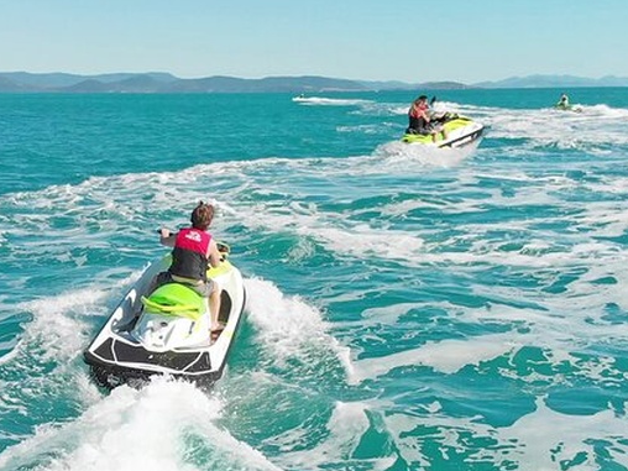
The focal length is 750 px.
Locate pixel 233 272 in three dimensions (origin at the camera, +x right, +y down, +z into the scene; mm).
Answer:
(-1301, 595, 11966)

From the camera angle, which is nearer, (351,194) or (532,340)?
(532,340)

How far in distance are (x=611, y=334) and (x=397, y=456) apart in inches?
217

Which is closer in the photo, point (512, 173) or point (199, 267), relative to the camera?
point (199, 267)

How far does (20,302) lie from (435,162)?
23.0 meters

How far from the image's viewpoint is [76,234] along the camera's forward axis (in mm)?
19620

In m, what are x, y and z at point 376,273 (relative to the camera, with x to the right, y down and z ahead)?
(1.28, 0.80, 15.71)

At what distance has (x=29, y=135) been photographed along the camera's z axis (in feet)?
179

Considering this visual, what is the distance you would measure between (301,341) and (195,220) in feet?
8.21

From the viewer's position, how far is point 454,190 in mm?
25711

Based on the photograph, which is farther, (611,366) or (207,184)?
(207,184)

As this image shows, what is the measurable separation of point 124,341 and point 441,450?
13.0 ft

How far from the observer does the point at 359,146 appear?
4251cm

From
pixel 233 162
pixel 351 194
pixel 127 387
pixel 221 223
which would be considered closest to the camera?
pixel 127 387

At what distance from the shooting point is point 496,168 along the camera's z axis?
31978 mm

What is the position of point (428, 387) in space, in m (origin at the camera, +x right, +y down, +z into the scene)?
(1.51, 2.02, 10.06)

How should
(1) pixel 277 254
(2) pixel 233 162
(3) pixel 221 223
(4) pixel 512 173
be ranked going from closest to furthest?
(1) pixel 277 254 < (3) pixel 221 223 < (4) pixel 512 173 < (2) pixel 233 162

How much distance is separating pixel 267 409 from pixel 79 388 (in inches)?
96.7

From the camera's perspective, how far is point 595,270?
1565cm

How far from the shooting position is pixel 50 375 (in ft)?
32.3

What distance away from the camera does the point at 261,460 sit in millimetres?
7430

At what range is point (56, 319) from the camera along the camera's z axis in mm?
12234

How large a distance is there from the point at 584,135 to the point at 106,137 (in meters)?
32.0
